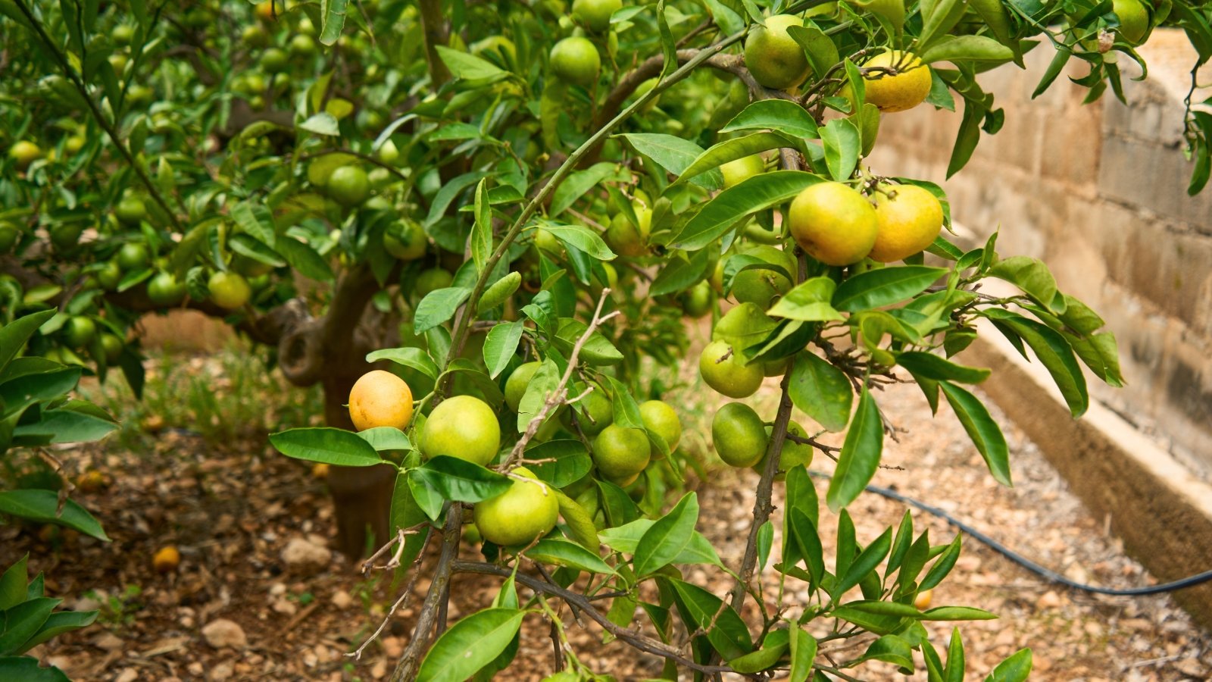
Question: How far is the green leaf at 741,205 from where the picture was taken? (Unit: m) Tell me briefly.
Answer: About 0.864 metres from the camera.

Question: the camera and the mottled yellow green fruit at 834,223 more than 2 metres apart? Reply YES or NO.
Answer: NO

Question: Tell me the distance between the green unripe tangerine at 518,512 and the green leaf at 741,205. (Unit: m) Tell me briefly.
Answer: About 0.255 metres, straight-line.

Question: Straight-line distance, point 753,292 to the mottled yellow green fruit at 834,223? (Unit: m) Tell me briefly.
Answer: I'd say 0.124 metres.

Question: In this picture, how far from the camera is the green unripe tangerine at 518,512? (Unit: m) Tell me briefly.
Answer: Looks like 0.881 metres.

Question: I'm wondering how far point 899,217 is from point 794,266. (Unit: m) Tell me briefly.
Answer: 0.095 metres

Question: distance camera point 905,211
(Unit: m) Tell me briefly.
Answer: The camera is 0.856 metres from point 905,211.

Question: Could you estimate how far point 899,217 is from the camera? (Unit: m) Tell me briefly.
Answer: Close to 0.855 metres.

